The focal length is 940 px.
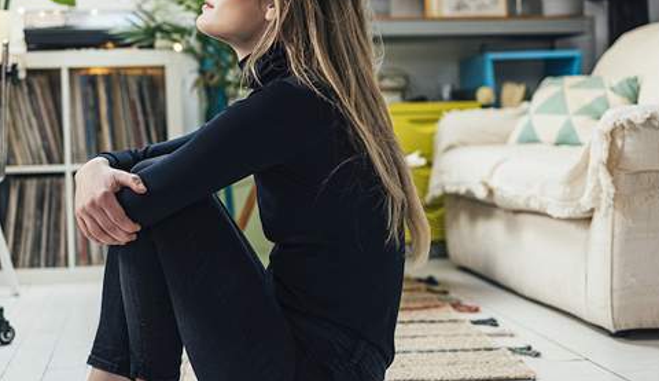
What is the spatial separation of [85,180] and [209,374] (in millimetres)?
328

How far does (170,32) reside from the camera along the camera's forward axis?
3.73 metres

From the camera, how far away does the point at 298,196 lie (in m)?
1.36

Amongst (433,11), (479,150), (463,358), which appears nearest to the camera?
(463,358)

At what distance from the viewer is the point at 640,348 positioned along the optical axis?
2279 millimetres

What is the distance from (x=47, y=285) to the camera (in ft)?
11.5

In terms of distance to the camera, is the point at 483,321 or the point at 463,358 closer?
the point at 463,358

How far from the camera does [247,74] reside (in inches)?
57.0

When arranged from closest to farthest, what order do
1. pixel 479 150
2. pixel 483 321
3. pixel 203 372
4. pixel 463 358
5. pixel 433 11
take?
pixel 203 372, pixel 463 358, pixel 483 321, pixel 479 150, pixel 433 11

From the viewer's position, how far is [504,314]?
2772 mm

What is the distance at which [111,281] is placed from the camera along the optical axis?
4.57ft

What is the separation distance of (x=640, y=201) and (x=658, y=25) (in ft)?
5.39

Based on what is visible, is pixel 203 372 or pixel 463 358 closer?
pixel 203 372

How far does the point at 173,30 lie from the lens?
3732mm

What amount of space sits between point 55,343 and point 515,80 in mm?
3223

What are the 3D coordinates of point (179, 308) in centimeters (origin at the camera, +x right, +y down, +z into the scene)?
(-21, 16, 129)

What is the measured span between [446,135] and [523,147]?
426mm

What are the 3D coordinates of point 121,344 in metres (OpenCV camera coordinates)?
(-0.31, 0.23, 1.39)

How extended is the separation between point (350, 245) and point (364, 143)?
15cm

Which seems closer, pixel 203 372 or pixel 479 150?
pixel 203 372

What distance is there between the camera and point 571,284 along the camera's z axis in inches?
101

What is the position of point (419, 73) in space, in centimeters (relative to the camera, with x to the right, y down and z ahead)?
(46, -60, 490)

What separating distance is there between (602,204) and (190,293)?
53.6 inches
